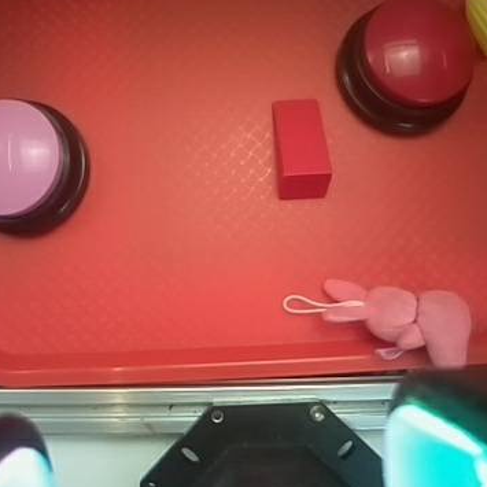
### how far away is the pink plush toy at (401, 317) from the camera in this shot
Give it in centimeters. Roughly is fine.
Somewhere near 26 centimeters.

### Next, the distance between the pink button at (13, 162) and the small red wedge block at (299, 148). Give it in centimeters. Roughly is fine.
My estimate is 17 centimeters.

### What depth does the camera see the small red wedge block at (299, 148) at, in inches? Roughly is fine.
The depth is 11 inches.

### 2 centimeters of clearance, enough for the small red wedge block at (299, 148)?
nope

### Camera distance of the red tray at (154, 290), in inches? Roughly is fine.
11 inches from the camera.

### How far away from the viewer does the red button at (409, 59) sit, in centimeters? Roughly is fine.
Somewhere near 27 centimeters.

